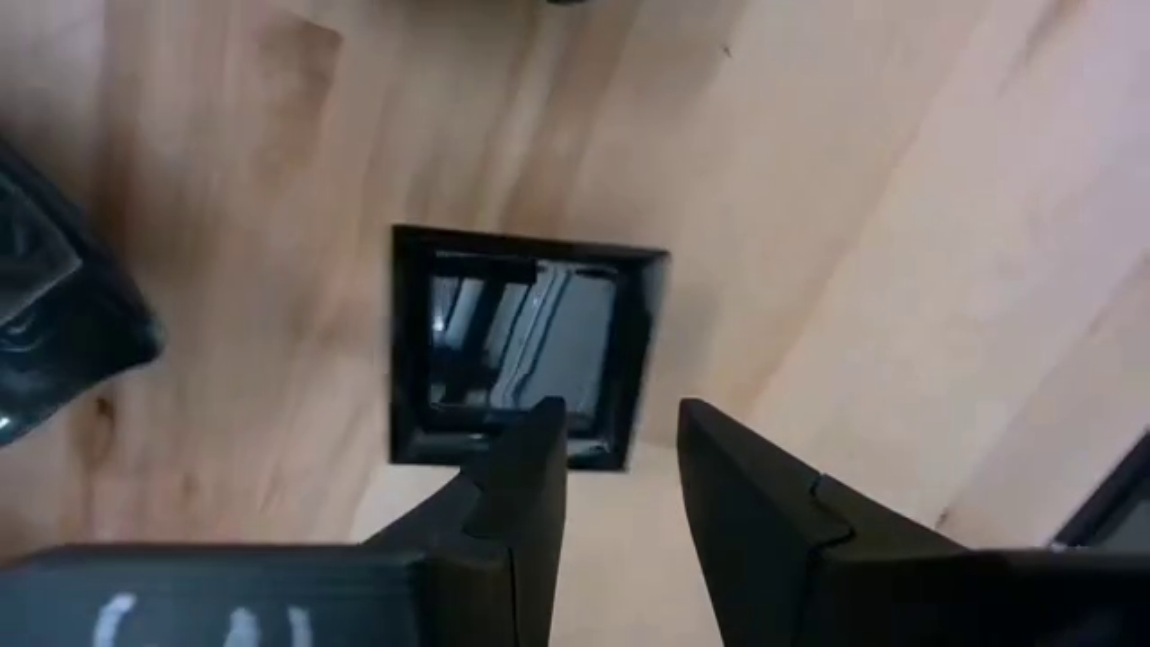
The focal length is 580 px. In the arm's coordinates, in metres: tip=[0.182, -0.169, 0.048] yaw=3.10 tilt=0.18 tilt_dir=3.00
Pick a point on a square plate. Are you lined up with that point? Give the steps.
Square plate: at (521, 342)
Where the gripper would land: (588, 340)
Offset right in the image: about -0.017 m
Offset up in the image: about 0.001 m
Image right, in the arm's axes = (cos(yaw), sin(yaw)) = (cos(3.10), sin(3.10)) = (-0.999, 0.042)
Image up, in the arm's axes = (-sin(yaw), cos(yaw)) = (-0.042, -0.999)
Move = offset right * image right + offset up * image up = -0.017 * (-0.999, 0.042) + 0.001 * (-0.042, -0.999) = (0.017, -0.002) m
Target = tip + move = (0.182, -0.169) + (0.017, -0.002) = (0.199, -0.171) m
Length of the move = sqrt(0.017^2 + (-0.002)^2) = 0.017 m
Lined up (within 0.02 m)? 0.017 < 0.02, so yes
